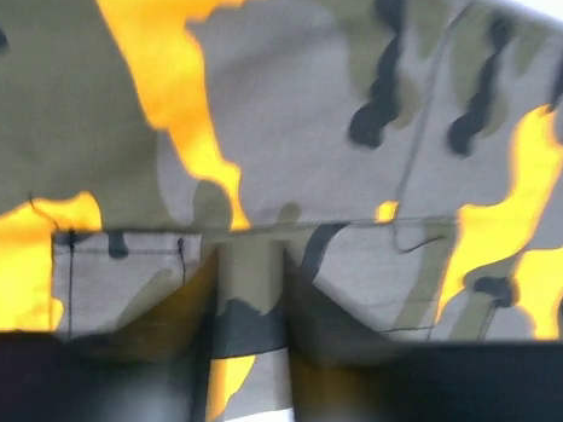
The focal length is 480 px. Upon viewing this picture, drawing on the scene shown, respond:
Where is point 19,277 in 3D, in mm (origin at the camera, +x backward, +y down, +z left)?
(-183, 27, 105)

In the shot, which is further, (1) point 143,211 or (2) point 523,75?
(2) point 523,75

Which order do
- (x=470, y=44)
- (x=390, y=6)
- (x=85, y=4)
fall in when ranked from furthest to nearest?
(x=470, y=44)
(x=390, y=6)
(x=85, y=4)

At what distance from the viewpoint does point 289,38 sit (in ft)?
0.641

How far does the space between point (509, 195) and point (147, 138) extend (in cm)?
20.5

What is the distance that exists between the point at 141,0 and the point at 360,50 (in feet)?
0.314

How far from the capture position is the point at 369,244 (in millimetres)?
253

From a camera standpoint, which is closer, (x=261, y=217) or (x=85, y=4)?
(x=85, y=4)

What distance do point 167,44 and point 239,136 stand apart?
48 mm

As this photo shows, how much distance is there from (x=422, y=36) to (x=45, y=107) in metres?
0.166

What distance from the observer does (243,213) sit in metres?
0.217

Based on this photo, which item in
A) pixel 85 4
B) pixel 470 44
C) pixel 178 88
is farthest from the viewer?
pixel 470 44

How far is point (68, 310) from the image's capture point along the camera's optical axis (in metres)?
0.195

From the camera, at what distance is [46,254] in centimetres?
18.6

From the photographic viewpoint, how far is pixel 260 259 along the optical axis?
0.230m

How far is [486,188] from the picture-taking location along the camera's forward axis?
0.880ft

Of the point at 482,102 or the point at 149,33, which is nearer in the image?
the point at 149,33

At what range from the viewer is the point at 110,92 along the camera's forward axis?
0.578 ft

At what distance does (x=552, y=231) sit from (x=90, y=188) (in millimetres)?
271

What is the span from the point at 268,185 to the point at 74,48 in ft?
0.324

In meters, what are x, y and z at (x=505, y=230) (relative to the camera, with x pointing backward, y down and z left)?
(-0.286, 0.011, -0.131)

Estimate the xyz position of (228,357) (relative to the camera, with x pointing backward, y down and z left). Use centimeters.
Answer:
(-24.3, 7.4, 2.7)

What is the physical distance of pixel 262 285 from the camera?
23.6 cm
